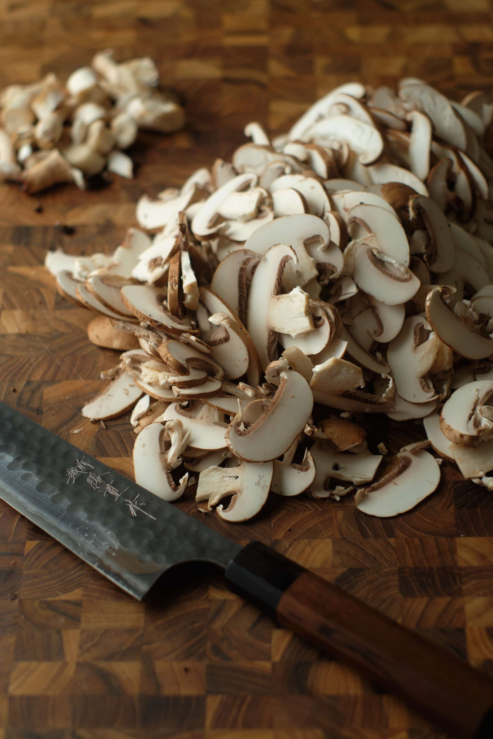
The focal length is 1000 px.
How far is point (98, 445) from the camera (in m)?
0.434
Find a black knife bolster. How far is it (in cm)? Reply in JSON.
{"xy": [261, 576], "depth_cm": 36.6}
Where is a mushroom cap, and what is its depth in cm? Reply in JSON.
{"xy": [274, 422], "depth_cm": 40.0}
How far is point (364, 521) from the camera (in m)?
0.404
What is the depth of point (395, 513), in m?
0.403
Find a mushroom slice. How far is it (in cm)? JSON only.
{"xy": [275, 304], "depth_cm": 42.1}
